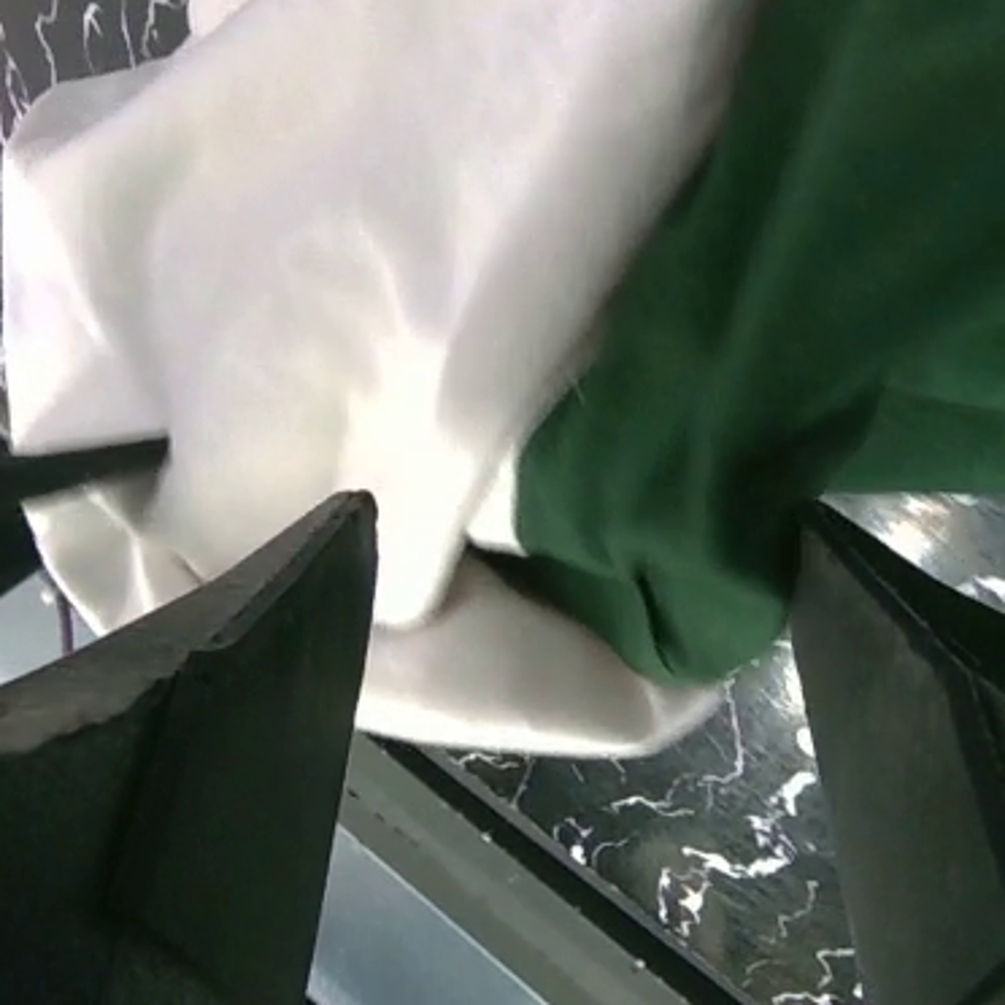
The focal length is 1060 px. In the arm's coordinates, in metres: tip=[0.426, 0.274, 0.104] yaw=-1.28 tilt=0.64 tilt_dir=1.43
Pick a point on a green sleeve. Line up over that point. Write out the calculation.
Green sleeve: at (928, 276)
Going straight down, the gripper lands at: (628, 459)
Gap right in the image ≈ 0.035 m
Gap up in the image ≈ 0.037 m
Image right, in the arm's axes = (cos(yaw), sin(yaw)) = (cos(-1.28), sin(-1.28)) = (0.287, -0.958)
Image up, in the arm's axes = (-sin(yaw), cos(yaw)) = (0.958, 0.287)
Move = gap right * image right + gap up * image up = 0.035 * (0.287, -0.958) + 0.037 * (0.958, 0.287) = (0.045, -0.023) m
Target = tip + move = (0.426, 0.274) + (0.045, -0.023) = (0.471, 0.251) m
Length of the move = sqrt(0.045^2 + (-0.023)^2) = 0.051 m
Lined up to begin with (within 0.02 m)? 0.051 >= 0.02, so no
